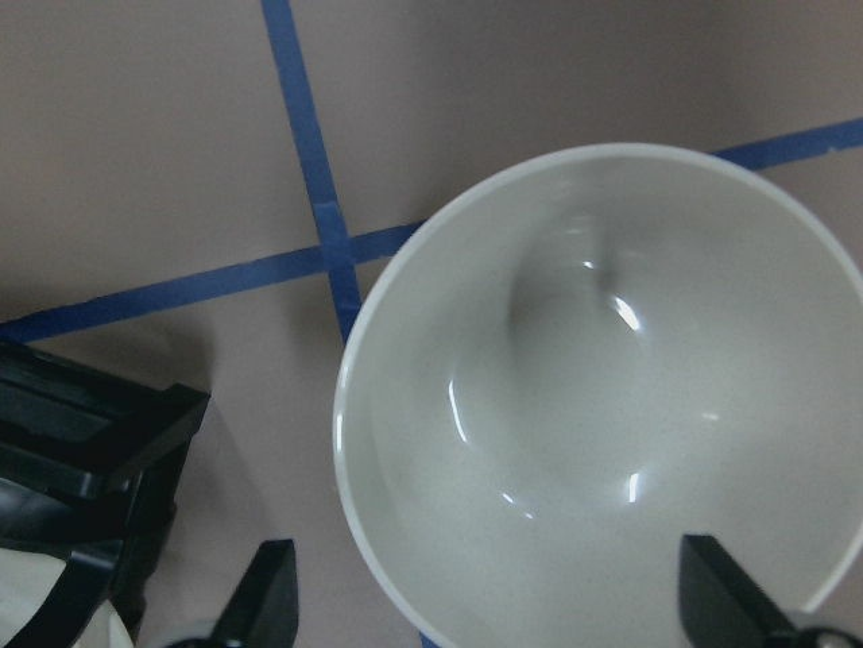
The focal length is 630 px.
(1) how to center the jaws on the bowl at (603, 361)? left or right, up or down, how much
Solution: 49 millimetres right and 36 millimetres up to line up with the bowl at (603, 361).
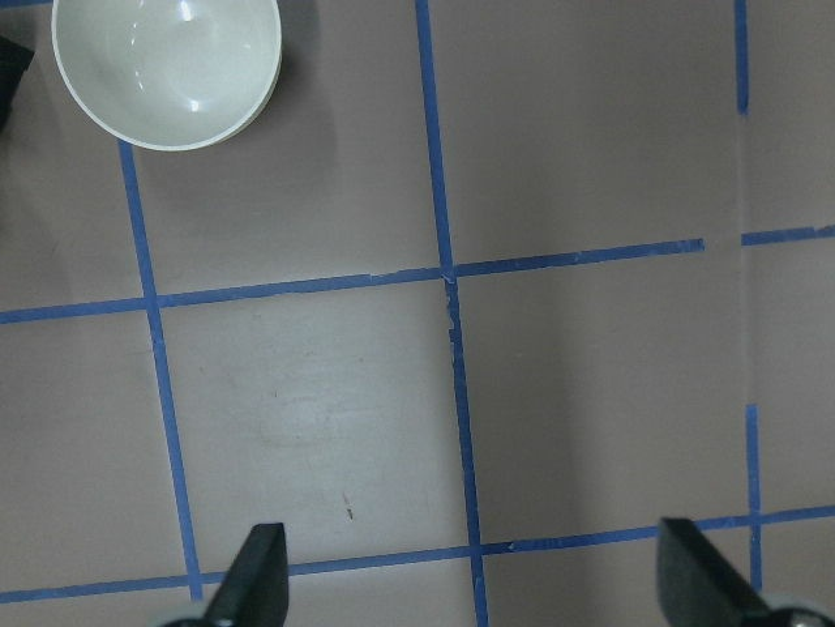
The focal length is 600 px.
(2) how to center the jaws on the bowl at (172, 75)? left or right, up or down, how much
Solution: 205 millimetres left and 206 millimetres up to line up with the bowl.
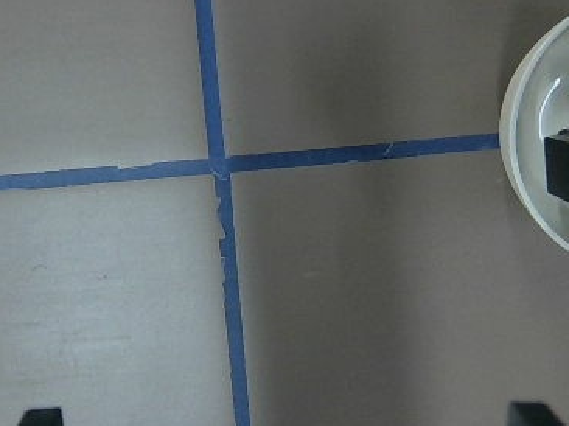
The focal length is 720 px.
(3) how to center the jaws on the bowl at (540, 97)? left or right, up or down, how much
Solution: 175 millimetres right and 65 millimetres up to line up with the bowl.
